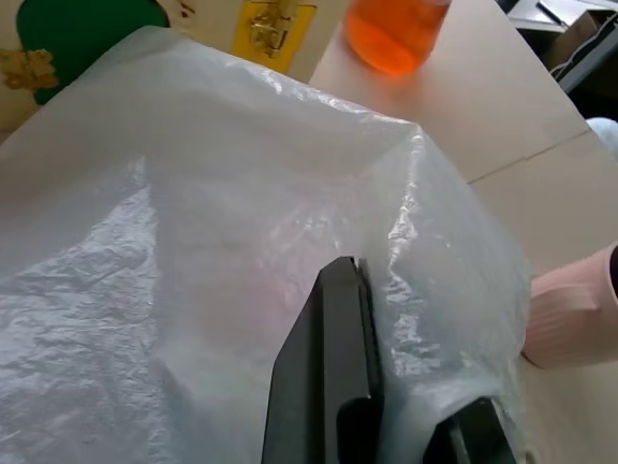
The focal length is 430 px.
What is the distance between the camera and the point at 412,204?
92 millimetres

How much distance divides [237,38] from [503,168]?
0.282 m

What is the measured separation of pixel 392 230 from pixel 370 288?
0.59 inches

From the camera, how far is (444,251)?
0.083 meters

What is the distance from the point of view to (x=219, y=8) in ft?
0.761

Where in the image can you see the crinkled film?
(137, 252)

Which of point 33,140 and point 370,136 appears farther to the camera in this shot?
point 33,140

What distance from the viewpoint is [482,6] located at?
0.557m

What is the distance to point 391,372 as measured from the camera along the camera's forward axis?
63 millimetres

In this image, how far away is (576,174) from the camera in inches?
17.57

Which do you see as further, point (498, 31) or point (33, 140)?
point (498, 31)

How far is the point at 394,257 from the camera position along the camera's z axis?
80 millimetres

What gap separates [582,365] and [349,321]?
29.3cm

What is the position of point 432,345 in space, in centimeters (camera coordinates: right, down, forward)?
(1.9, 1.8, 6.5)

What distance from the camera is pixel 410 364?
63mm

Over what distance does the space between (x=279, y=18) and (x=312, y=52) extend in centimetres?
4.2

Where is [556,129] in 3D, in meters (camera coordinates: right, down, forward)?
(0.283, -0.117, 0.476)
